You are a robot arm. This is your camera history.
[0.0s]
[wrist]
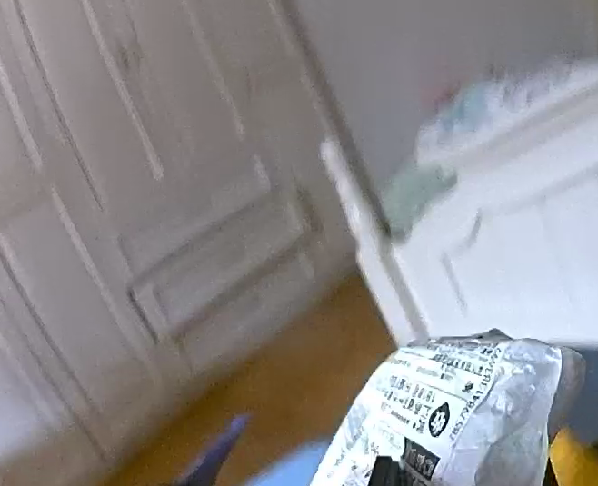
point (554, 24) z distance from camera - 9 feet.
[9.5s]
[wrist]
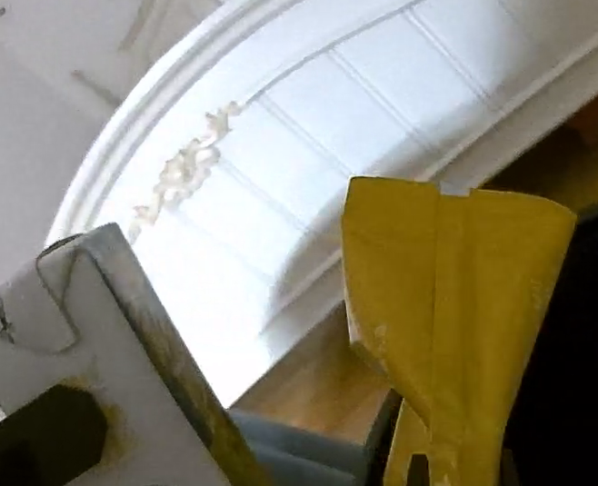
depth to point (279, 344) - 4 feet.
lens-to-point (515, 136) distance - 3 feet.
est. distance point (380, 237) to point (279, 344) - 4 feet.
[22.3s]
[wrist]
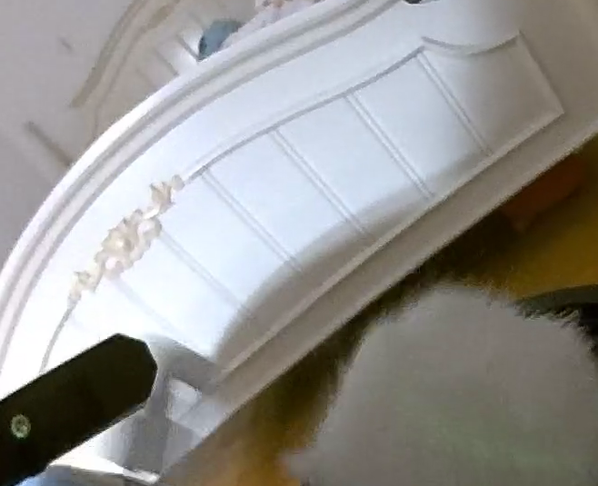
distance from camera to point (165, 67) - 9 feet.
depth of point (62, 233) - 3 feet.
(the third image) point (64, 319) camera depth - 3 feet.
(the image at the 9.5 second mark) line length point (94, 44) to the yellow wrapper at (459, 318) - 11 feet.
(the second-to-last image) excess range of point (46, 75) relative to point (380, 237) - 9 feet.
